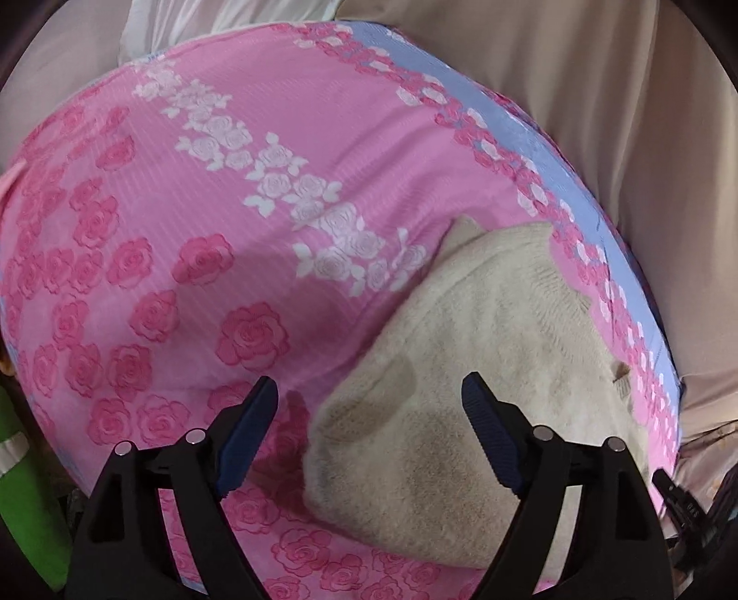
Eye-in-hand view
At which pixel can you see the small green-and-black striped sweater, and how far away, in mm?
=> There isn't a small green-and-black striped sweater in this view.
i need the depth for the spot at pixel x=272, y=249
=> 154 mm, roughly.
